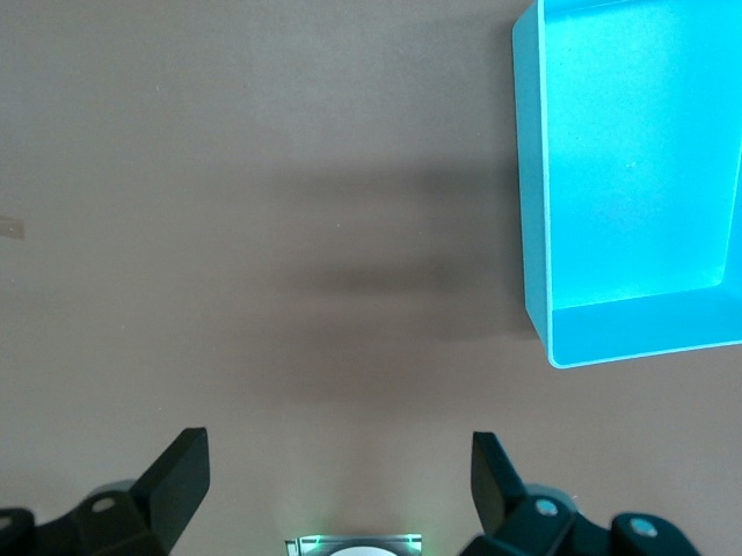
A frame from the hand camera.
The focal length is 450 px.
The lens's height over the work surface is 472 mm.
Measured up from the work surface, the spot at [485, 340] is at 0 mm.
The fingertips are 339 mm off the work surface.
